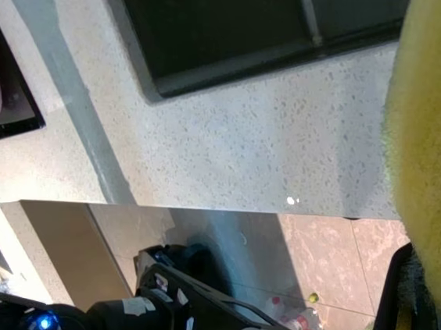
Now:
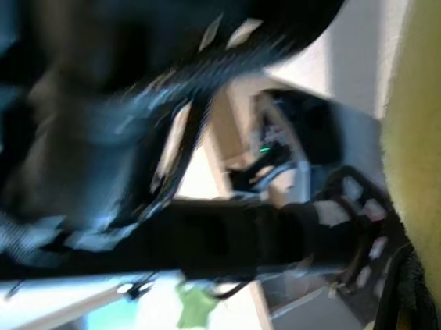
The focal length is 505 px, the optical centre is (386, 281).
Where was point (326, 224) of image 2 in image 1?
[132, 313]
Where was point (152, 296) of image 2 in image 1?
out of view
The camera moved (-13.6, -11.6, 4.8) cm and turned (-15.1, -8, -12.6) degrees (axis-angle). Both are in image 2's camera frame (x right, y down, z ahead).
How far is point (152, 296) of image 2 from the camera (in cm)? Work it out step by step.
Match in image 1: out of view, so can't triangulate
Depth ≈ 169.3 cm
